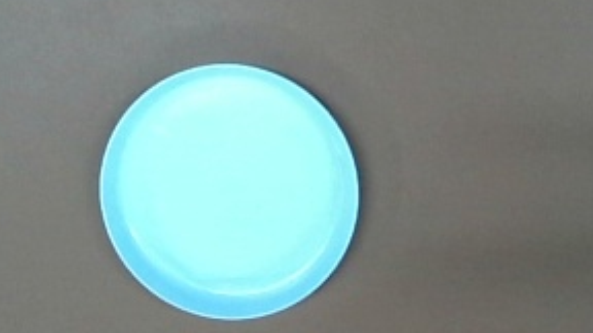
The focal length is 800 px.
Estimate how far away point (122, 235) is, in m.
0.59
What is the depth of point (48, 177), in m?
0.59
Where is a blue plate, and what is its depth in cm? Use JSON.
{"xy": [227, 171], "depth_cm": 58.5}
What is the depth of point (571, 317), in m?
0.60
